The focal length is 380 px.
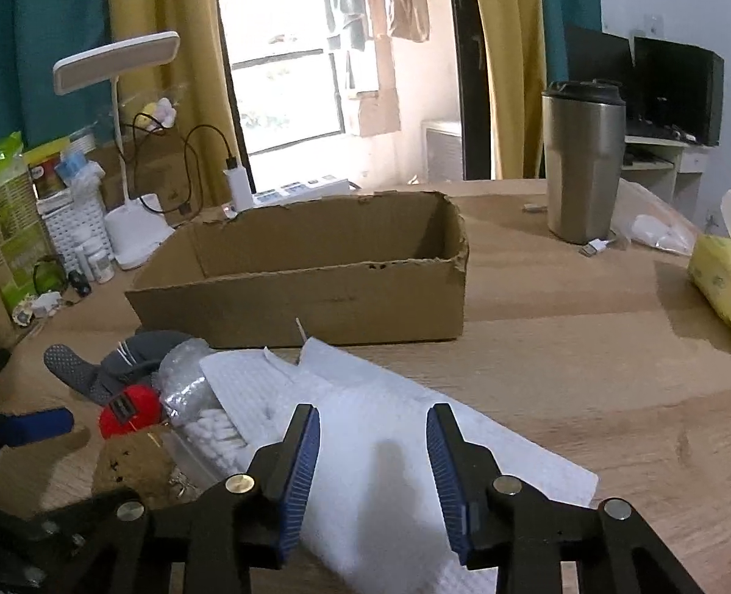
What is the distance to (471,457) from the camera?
0.087 meters

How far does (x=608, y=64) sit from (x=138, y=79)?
1.658m

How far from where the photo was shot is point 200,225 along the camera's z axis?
35.4 cm

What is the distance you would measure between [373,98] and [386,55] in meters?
0.322

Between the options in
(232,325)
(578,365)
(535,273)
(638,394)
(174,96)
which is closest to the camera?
(638,394)

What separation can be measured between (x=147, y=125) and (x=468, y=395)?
603 mm

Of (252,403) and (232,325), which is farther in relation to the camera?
(232,325)

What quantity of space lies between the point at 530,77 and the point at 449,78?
5.611 feet

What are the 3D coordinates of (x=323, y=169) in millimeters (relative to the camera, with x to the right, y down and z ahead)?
(-287, -875, 2458)

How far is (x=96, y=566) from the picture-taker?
0.044 meters

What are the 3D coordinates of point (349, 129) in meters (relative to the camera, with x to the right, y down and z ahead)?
(-0.114, -1.142, 2.383)

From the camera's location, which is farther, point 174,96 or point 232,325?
point 174,96

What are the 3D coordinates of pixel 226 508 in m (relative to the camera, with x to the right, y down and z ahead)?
(-0.029, 0.044, 0.066)

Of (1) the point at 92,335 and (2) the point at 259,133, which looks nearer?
(1) the point at 92,335

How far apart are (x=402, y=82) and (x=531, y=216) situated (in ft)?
7.612

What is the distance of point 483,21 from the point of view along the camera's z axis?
2.468 feet

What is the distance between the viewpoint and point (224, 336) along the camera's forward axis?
27.2 centimetres

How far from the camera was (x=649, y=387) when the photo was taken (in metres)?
0.189

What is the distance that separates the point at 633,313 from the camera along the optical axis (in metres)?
0.248

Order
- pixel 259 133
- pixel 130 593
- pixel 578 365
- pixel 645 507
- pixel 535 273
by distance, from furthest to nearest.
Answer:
pixel 259 133
pixel 535 273
pixel 578 365
pixel 645 507
pixel 130 593

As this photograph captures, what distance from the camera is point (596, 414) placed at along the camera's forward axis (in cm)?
18.4

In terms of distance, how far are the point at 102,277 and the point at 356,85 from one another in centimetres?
230.4

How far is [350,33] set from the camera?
132.0 cm
